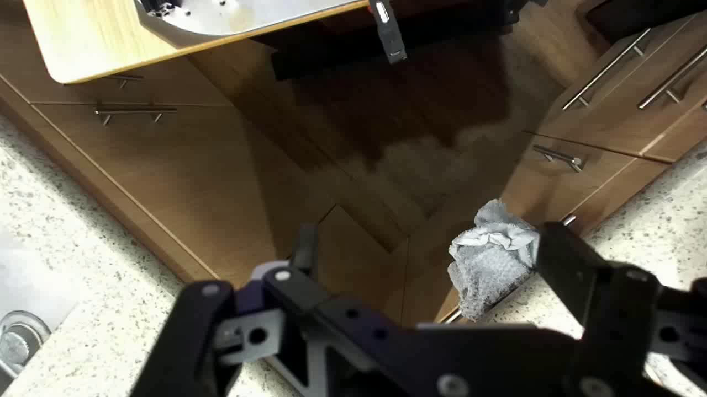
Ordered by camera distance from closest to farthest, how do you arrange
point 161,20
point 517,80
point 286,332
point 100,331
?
point 286,332, point 161,20, point 100,331, point 517,80

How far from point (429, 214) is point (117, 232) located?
3.079 feet

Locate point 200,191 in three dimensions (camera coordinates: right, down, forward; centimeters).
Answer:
(-27.0, -1.5, 70.3)

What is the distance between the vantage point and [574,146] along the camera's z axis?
0.704 meters

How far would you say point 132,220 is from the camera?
519 millimetres

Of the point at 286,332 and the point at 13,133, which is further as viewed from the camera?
the point at 13,133

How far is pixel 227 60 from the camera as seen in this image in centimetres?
123.5

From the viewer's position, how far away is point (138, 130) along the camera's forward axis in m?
0.704

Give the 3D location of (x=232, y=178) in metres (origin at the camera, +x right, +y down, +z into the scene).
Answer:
(-0.254, -0.042, 0.831)

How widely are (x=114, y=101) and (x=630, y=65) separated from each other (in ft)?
3.205

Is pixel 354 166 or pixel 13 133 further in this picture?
pixel 354 166

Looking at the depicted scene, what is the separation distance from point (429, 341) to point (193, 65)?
1.354 metres

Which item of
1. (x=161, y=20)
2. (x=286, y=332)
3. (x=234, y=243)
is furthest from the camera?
(x=234, y=243)

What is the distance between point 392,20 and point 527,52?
2.939 ft

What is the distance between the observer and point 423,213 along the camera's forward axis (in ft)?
4.115

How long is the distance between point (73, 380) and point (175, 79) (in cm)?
75.7

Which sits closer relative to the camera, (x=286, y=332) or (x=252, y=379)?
(x=286, y=332)

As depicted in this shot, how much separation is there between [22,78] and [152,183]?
0.739 ft

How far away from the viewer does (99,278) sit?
1.499 ft

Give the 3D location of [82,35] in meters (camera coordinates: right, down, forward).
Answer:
(-0.305, -0.183, 0.452)

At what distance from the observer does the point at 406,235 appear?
1268mm

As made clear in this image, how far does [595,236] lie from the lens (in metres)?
0.377

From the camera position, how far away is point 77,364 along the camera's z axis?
488 mm
